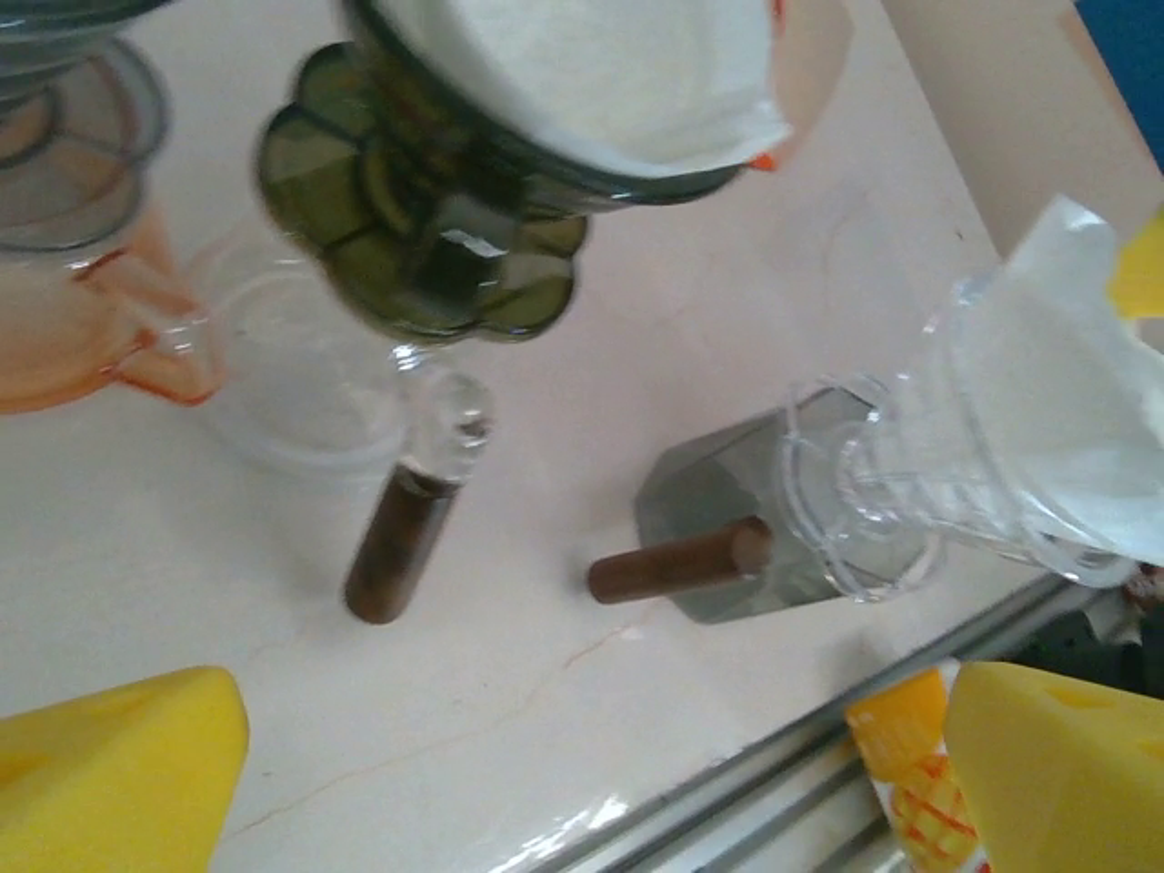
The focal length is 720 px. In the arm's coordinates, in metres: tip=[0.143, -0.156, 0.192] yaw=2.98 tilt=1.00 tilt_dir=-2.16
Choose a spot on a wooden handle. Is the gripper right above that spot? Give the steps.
Wooden handle: at (682, 562)
Going straight down, the gripper lands at: (291, 736)
Error right in the picture ~ 0.111 m
Error up in the picture ~ 0.058 m
Picture right, in the arm's axes = (cos(yaw), sin(yaw)) = (cos(2.98), sin(2.98)) = (-0.987, 0.161)
Picture up, in the arm's axes = (-sin(yaw), cos(yaw)) = (-0.161, -0.987)
Move = error right * picture right + error up * picture up = 0.111 * (-0.987, 0.161) + 0.058 * (-0.161, -0.987) = (-0.119, -0.039) m
New position = tip + move = (0.143, -0.156) + (-0.119, -0.039) = (0.024, -0.195) m
Distance to move = sqrt((-0.119)**2 + (-0.039)**2) = 0.125 m
Lined up (within 0.02 m)? 0.125 >= 0.02, so no
